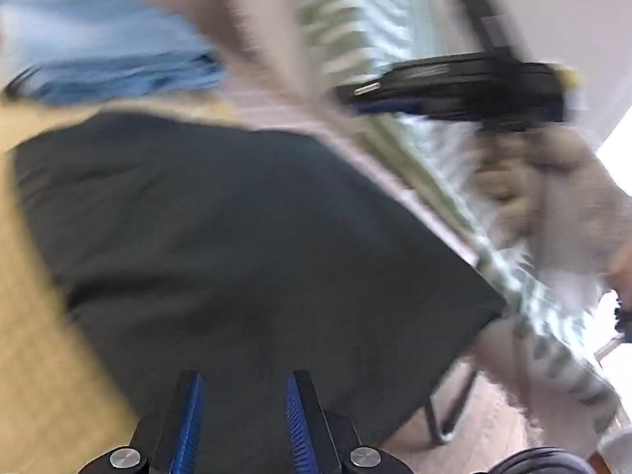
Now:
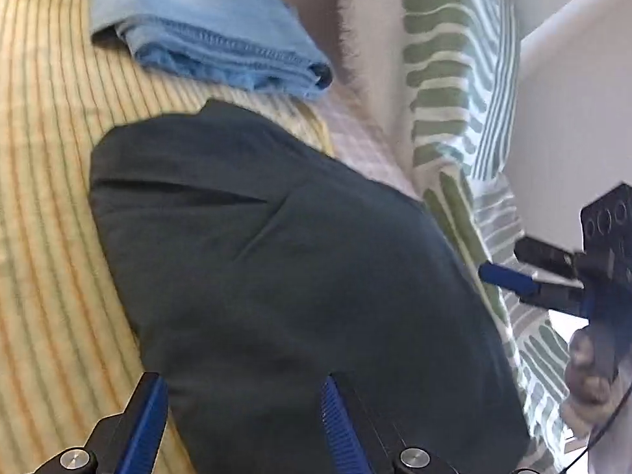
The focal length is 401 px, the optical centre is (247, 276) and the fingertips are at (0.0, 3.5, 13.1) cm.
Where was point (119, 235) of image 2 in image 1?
[33, 225]
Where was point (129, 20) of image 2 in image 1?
[24, 73]
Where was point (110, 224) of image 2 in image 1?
[30, 222]
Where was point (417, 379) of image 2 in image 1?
[326, 272]
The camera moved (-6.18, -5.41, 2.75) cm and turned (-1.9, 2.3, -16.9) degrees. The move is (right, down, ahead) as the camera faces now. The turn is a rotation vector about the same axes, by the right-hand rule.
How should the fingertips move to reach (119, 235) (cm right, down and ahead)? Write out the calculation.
Match in image 1: (33, 225)
Lens distortion: too large to triangulate
Estimated depth ≈ 17.7 cm
Right of the camera ≈ -5.9 cm
Down from the camera ≈ -1.9 cm
Offset = (right, down, depth) - fingertips = (-5.9, -1.9, 17.7) - (0.0, 3.5, 13.1) = (-5.9, -5.4, 4.6) cm
Is that point where the fingertips would close? no
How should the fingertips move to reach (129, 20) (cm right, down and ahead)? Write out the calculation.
Match in image 1: (24, 73)
Lens distortion: too large to triangulate
Estimated depth ≈ 23.6 cm
Right of the camera ≈ -8.5 cm
Down from the camera ≈ -18.4 cm
Offset = (right, down, depth) - fingertips = (-8.5, -18.4, 23.6) - (0.0, 3.5, 13.1) = (-8.5, -21.9, 10.5) cm
Is that point where the fingertips would close? no
